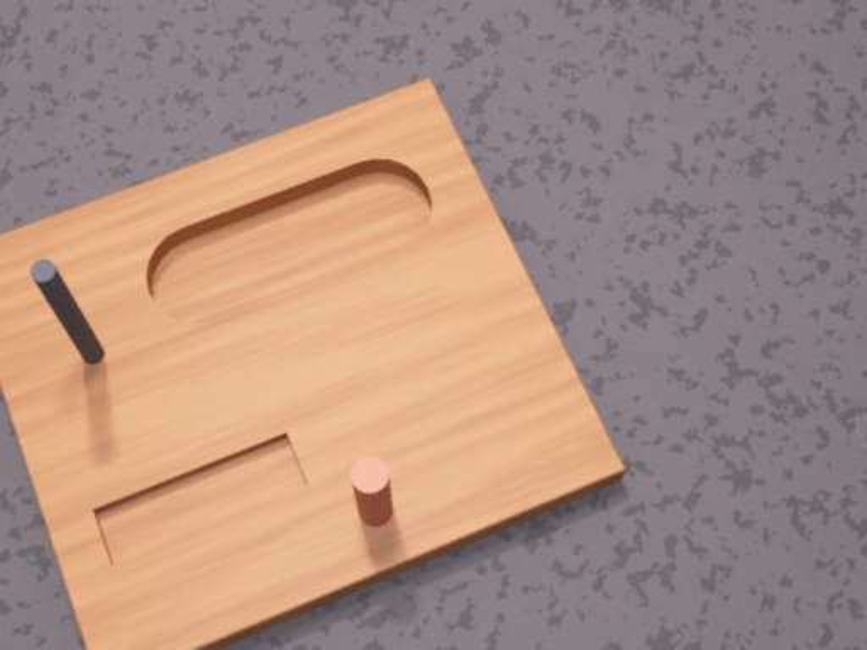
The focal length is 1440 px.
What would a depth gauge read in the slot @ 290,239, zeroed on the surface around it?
0.009 metres
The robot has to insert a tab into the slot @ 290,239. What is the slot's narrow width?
0.034 metres
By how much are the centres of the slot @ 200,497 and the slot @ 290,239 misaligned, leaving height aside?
0.084 metres
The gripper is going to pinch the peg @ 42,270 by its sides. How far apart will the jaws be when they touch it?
0.007 metres
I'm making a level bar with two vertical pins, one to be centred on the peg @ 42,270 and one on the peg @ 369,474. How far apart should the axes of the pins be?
0.096 metres
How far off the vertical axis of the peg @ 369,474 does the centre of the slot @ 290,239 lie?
0.089 metres
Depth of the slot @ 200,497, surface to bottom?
0.005 metres
